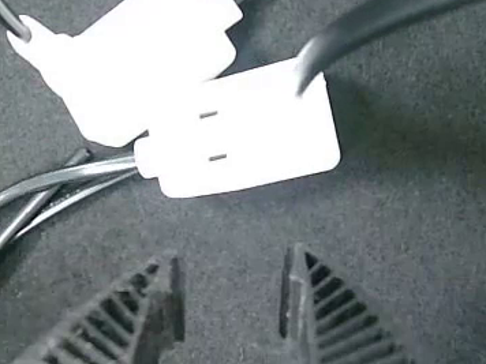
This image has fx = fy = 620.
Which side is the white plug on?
Left
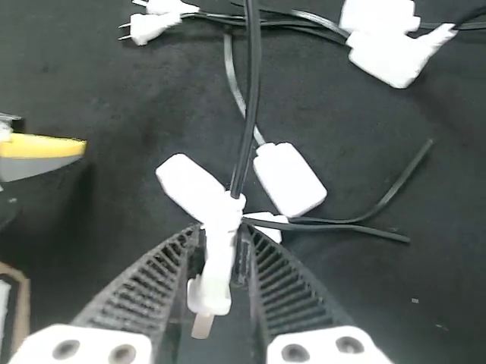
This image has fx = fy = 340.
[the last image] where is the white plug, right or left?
Left
